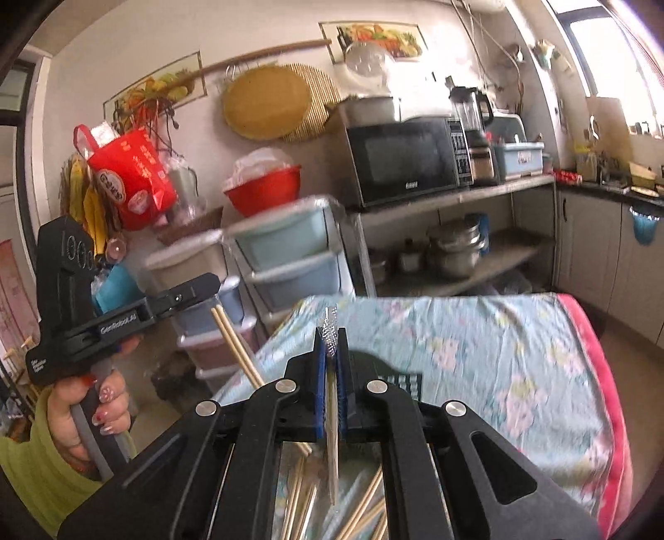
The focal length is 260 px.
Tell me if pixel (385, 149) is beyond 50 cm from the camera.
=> Yes
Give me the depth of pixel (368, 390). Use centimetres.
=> 7.7 cm
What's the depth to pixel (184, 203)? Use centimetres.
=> 92.6 cm
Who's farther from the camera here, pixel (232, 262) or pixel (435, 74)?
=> Pixel (435, 74)
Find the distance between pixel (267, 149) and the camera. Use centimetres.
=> 83.5 cm
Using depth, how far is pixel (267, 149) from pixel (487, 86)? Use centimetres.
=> 140.4 cm
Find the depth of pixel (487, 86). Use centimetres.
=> 102.2 cm
